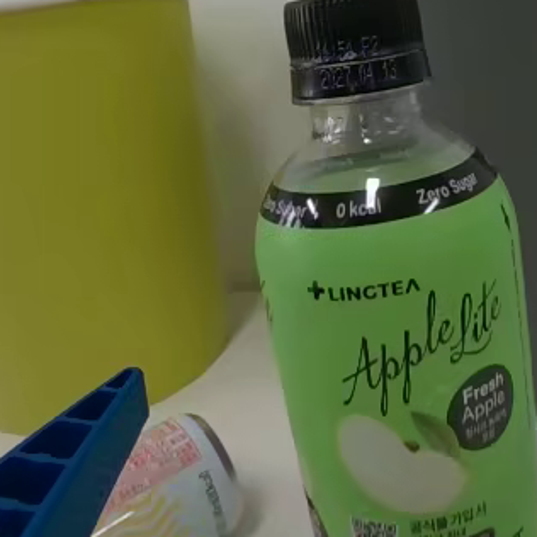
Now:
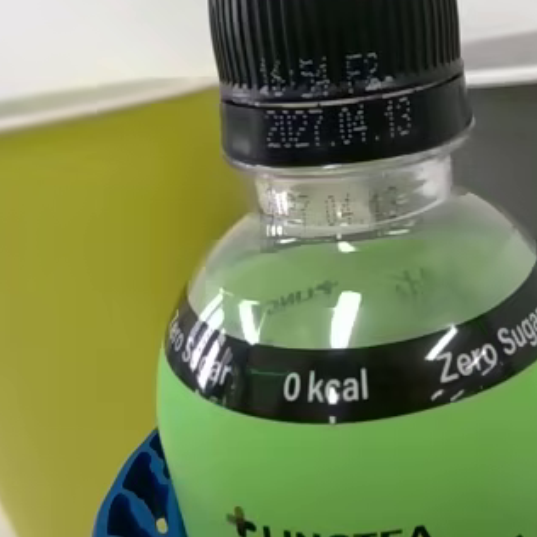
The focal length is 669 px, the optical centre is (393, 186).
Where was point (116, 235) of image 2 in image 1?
[101, 127]
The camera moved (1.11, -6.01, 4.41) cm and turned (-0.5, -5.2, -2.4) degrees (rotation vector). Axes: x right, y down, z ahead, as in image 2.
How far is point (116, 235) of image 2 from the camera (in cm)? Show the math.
In image 1: (101, 127)
Lens distortion: small
With the camera's turn undone = (101, 127) rotated by (0.5, 5.2, 2.4) degrees = (173, 113)
Disparity in y = 113 − 235 = -122 px
Pixels from centre = 113 − 186 = -73 px
Depth = (focal length × move down − pixels from centre × move ahead) ÷ disparity = (669 × (-6.01) − (-73) × 4.41) ÷ (-122) = (-4020.69 − (-321.93)) ÷ (-122) = -3698.76 ÷ (-122) = 30.3 cm
